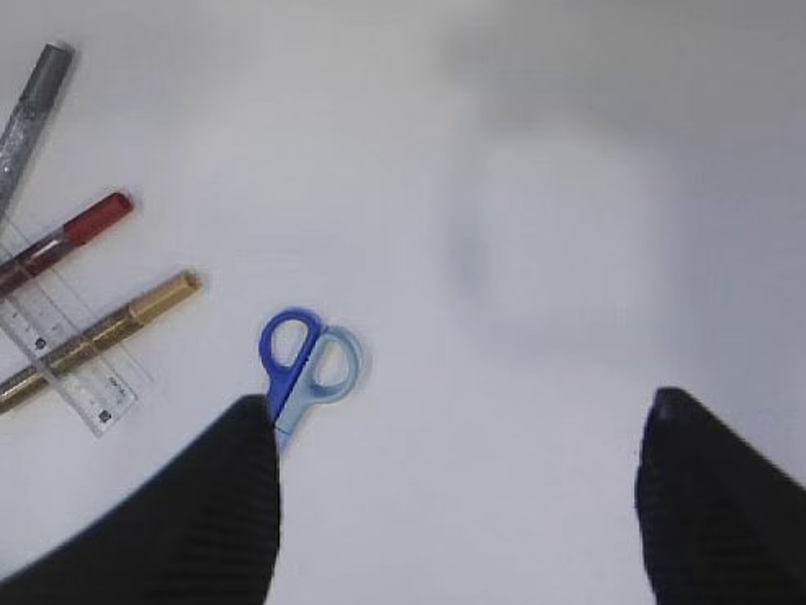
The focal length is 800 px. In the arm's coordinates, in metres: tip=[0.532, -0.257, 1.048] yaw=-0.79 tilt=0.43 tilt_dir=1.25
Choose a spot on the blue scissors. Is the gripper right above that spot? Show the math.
Blue scissors: at (296, 389)
Where the gripper would land: (554, 272)
Error right in the image ≈ -0.124 m
Error up in the image ≈ -0.057 m
Image right, in the arm's axes = (cos(yaw), sin(yaw)) = (cos(-0.79), sin(-0.79)) = (0.704, -0.710)
Image up, in the arm's axes = (-sin(yaw), cos(yaw)) = (0.710, 0.704)
Move = error right × image right + error up × image up = -0.124 × (0.704, -0.710) + (-0.057) × (0.710, 0.704) = (-0.128, 0.048) m
Goal = tip + move = (0.532, -0.257) + (-0.128, 0.048) = (0.404, -0.209) m
Length of the move = √((-0.128)² + 0.048²) = 0.137 m
Lined up (within 0.02 m)? 0.137 ≥ 0.02, so no
